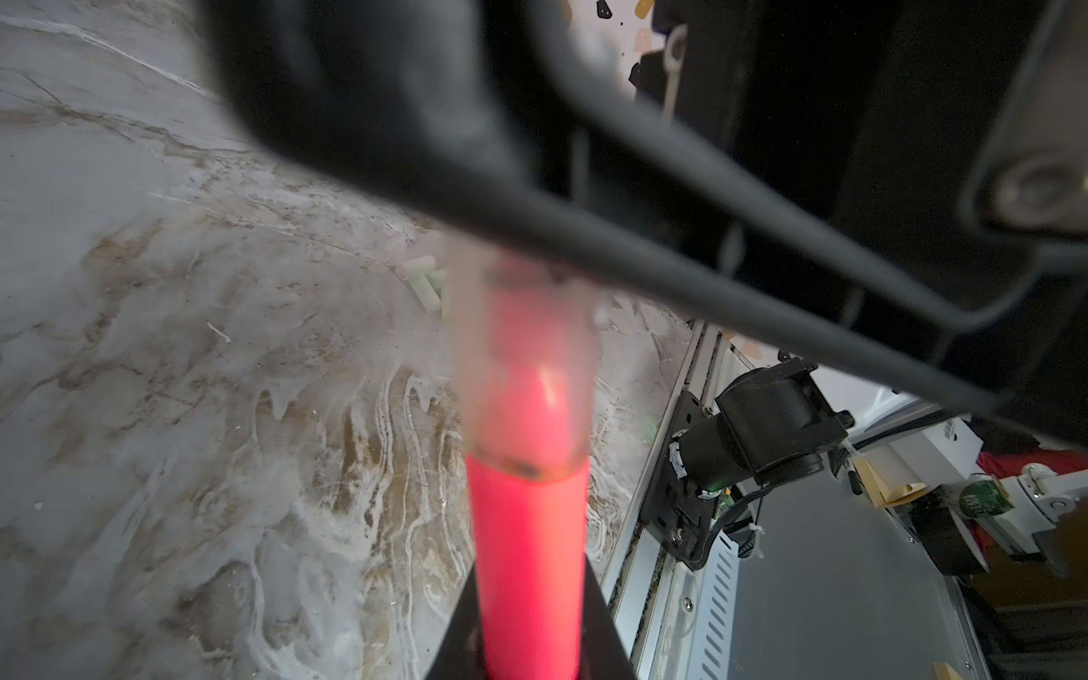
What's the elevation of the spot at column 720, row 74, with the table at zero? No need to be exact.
26 centimetres.
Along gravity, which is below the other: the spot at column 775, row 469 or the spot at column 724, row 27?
The spot at column 775, row 469.
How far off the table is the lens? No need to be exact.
26 centimetres.
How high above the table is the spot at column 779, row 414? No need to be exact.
13 centimetres.
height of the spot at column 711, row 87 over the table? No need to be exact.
26 centimetres.
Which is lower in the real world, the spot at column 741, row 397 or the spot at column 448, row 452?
The spot at column 448, row 452.
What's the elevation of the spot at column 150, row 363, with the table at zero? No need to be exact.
0 centimetres.
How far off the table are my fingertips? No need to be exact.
17 centimetres.
